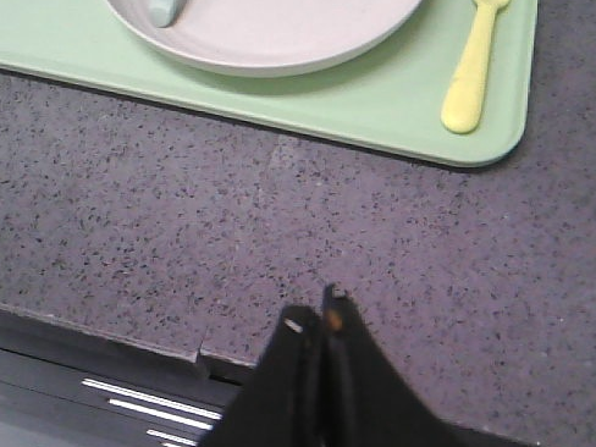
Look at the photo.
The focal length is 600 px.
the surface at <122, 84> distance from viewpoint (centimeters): 35.5
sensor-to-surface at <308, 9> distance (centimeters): 39.5
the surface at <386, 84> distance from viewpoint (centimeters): 36.4
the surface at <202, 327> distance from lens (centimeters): 29.6
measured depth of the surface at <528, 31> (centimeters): 37.4
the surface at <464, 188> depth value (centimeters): 33.0
